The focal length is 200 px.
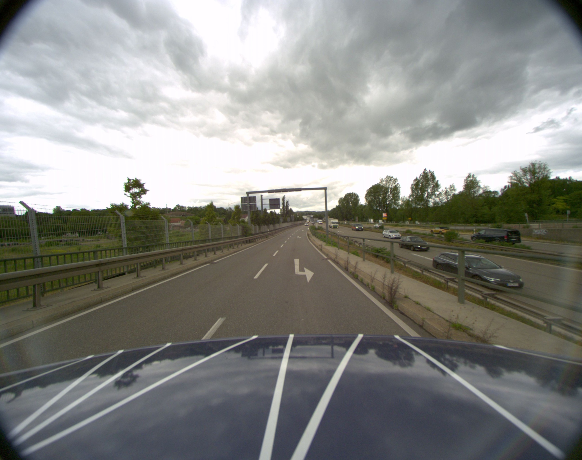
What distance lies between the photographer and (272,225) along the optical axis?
4704 cm

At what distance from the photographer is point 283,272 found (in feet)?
27.2

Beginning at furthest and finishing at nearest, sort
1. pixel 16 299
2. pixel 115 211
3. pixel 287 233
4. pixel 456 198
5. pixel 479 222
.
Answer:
1. pixel 456 198
2. pixel 479 222
3. pixel 287 233
4. pixel 115 211
5. pixel 16 299

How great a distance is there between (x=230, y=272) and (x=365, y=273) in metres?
5.30

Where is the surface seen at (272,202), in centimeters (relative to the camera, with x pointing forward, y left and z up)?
(4587, 449, 662)

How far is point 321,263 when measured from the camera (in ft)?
32.4

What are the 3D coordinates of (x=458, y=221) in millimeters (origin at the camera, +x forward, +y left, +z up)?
(67082, -54583, 3671)

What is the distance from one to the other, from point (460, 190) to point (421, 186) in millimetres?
11182

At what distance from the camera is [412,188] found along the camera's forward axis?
7896cm

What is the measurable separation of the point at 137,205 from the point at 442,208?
82.6 metres

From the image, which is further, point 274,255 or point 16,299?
point 274,255

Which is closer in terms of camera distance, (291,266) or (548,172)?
(291,266)

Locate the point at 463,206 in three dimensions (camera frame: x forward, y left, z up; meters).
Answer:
(59.87, -50.08, 7.63)

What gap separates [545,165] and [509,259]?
4125cm

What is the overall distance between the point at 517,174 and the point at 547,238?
22.9m

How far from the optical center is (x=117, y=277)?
6.75 m

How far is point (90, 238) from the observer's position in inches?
245

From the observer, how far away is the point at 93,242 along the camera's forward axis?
6308 millimetres

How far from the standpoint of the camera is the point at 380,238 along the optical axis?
34.6 meters

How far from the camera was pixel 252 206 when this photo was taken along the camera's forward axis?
97.5 ft

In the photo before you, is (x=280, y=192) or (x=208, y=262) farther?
(x=280, y=192)

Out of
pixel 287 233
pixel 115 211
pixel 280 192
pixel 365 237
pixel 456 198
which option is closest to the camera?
pixel 115 211

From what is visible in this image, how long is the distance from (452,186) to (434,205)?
10.6 m
